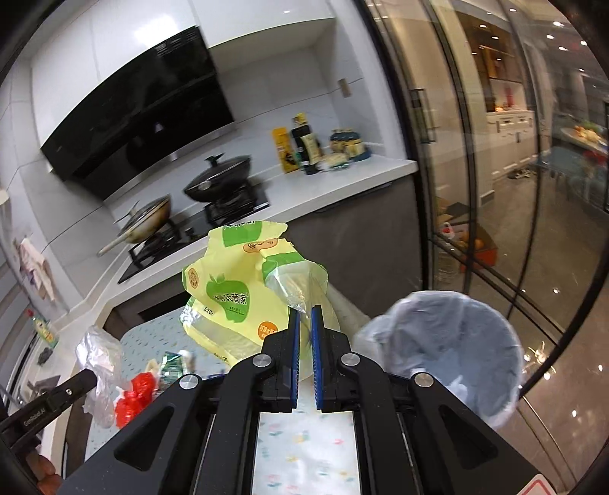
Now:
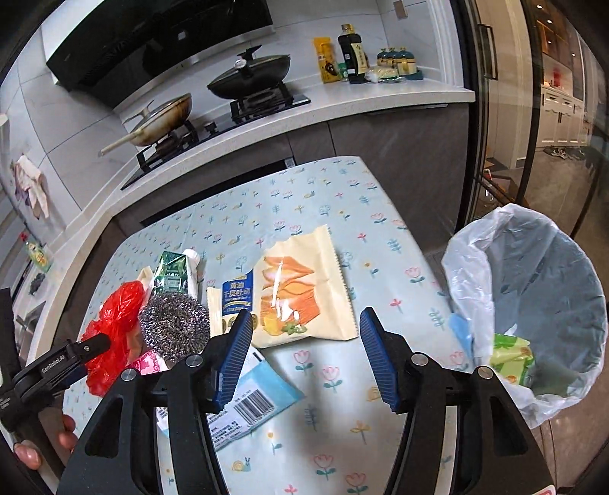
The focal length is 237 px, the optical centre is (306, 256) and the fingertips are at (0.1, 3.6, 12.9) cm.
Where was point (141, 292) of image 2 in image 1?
[153, 380]
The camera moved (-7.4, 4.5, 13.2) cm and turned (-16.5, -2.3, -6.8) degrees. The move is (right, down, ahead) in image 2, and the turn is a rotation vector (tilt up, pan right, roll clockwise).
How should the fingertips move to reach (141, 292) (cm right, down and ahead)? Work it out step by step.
Same point in image 1: (153, 380)
Lens distortion: too large to triangulate
Depth by eye ≈ 24.4 cm
Right of the camera ≈ -20.9 cm
Down from the camera ≈ 4.6 cm
From the fingertips = (right, down, depth) - fingertips = (-20.9, 4.6, 24.4) - (0.1, 3.6, 12.9) = (-21.0, 1.0, 11.5) cm
Would closing now pinch that exact spot? no
